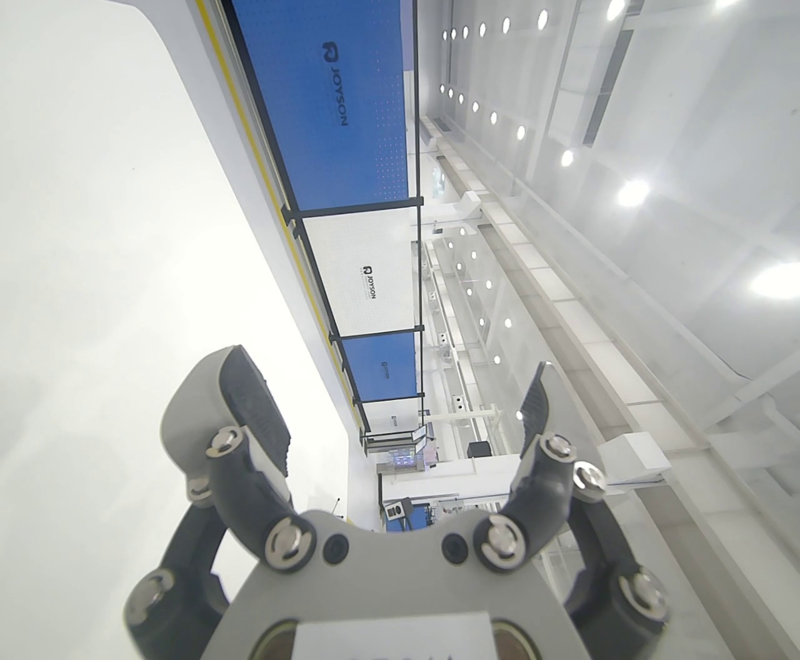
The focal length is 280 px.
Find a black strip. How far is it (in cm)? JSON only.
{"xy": [409, 202], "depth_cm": 219.5}
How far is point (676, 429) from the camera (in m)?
3.21
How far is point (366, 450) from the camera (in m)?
4.16
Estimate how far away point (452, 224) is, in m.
6.25
